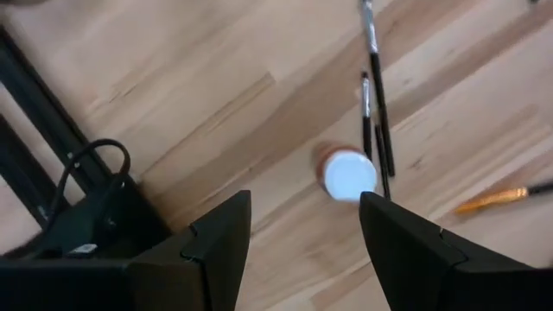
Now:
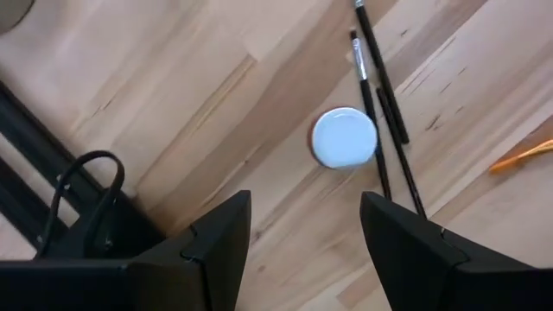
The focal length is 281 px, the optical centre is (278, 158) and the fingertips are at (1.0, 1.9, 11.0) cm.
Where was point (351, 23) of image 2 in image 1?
[363, 64]
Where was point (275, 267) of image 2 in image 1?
[260, 266]
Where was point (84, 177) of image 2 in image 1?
[94, 159]
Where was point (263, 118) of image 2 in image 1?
[273, 133]
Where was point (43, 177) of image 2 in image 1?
[52, 150]
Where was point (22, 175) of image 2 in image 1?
[28, 142]
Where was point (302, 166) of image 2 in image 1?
[300, 180]
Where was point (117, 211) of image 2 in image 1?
[122, 195]
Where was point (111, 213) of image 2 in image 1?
[117, 197]
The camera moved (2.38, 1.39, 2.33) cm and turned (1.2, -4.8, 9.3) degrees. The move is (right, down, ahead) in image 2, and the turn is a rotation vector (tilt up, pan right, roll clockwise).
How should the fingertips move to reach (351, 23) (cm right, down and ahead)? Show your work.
Match in image 1: (363, 64)
Lens distortion: small
Without the rotation = (363, 64) rotated by (-1.2, 4.8, -9.3) degrees = (372, 53)
Shift in y = 53 - 23 = 30 px
Pixels from centre = 53 - 158 = -105 px
Depth = (focal length · move down - pixels from centre · move ahead) / shift = (281 · 1.39 - (-105) · 2.33) / 30 = (390.59 - (-244.65)) / 30 = 635.24 / 30 = 21.2 cm
Right of the camera = (x - centre x) · depth / focal length = (351 - 278) · 21.2 / 281 = 5.5 cm
Down from the camera = (y - centre y) · depth / focal length = (23 - 158) · 21.2 / 281 = -10.2 cm
Offset = (right, down, depth) - fingertips = (5.5, -10.2, 21.2) - (1.0, 1.9, 11.0) = (4.5, -12.1, 10.2) cm
Between the fingers? no
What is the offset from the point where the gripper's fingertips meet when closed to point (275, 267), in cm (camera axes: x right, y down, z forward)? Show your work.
Match in image 1: (260, 266)
Lens distortion: small
Without the rotation = (260, 266) rotated by (-1.2, 4.8, -9.3) degrees = (302, 272)
Shift in x = 302 - 275 = 27 px
Pixels from centre = 302 - 278 = 24 px
Depth = (focal length · move right - pixels from centre · move ahead) / shift = (281 · 2.38 - 24 · 2.33) / 27 = (668.78 - 55.92) / 27 = 612.86 / 27 = 22.7 cm
Right of the camera = (x - centre x) · depth / focal length = (275 - 278) · 22.7 / 281 = -0.2 cm
Down from the camera = (y - centre y) · depth / focal length = (267 - 158) · 22.7 / 281 = 8.8 cm
Offset = (right, down, depth) - fingertips = (-0.2, 8.8, 22.7) - (1.0, 1.9, 11.0) = (-1.2, 6.9, 11.7) cm
Between the fingers? no
